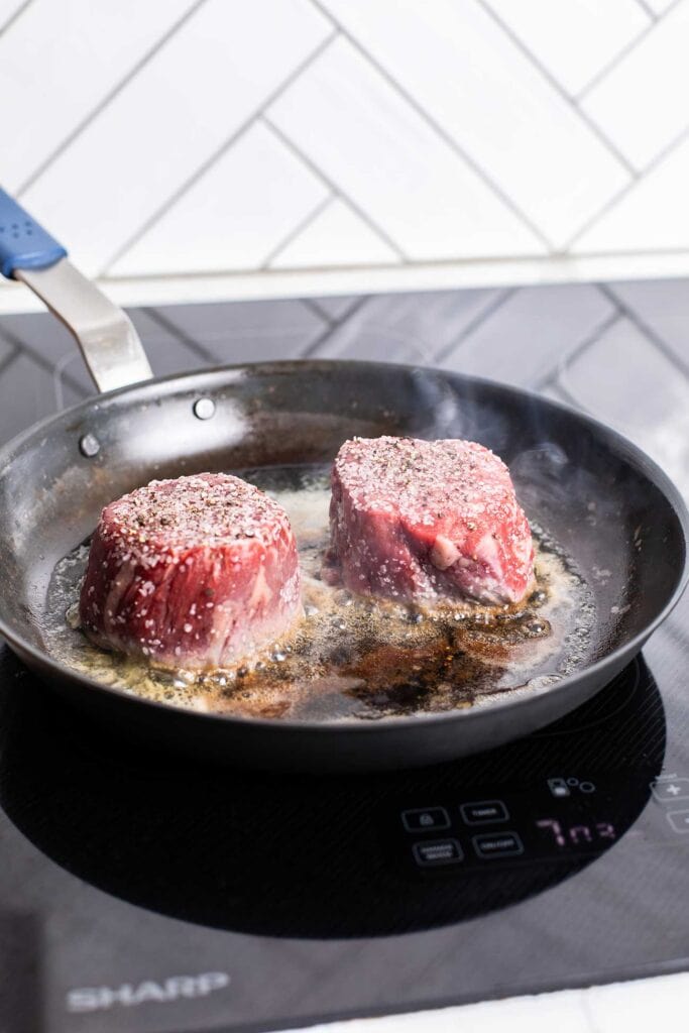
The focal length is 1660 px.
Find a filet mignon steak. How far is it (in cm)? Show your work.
Location: (191, 572)
Opposite edges: (82, 595), (295, 552)
Size in the image = sqrt((295 - 82)**2 + (595 - 552)**2) = 217 px
Actual size ~ 7.5 cm
Distance from the camera = focal length * actual size / size in the image = 1660 * 7.5 / 217 = 57.4 cm
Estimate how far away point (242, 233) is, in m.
0.825
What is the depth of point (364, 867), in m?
0.487
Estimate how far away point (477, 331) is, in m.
0.801
